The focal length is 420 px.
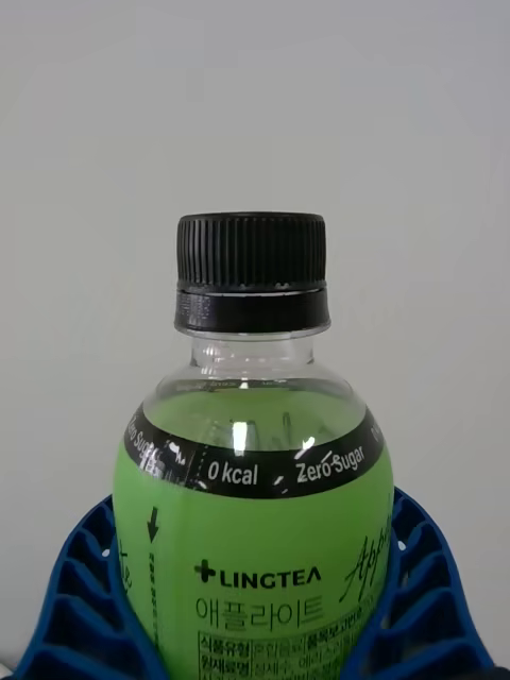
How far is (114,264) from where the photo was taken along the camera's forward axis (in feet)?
0.709

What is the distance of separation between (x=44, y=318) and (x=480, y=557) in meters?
0.253

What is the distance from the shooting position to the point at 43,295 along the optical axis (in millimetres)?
218

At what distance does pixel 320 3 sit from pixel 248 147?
0.083 m

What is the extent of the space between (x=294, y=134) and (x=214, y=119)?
0.042m

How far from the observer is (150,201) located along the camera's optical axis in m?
0.216

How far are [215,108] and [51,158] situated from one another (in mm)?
90

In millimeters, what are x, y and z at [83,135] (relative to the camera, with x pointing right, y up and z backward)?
(-90, 108, -218)

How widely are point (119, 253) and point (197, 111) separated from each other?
8.4cm

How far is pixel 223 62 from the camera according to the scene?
215 millimetres

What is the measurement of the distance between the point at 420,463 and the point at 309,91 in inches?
7.77

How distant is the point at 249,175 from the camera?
0.214 metres

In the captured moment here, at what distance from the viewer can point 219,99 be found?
21.4cm

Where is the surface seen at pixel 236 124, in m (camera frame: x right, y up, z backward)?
(-0.009, 0.112, -0.214)

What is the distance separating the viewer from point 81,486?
215mm

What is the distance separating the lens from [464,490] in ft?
0.675

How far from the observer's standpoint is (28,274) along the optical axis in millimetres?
218

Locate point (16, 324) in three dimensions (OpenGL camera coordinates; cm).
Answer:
(-12.5, 0.9, -21.9)
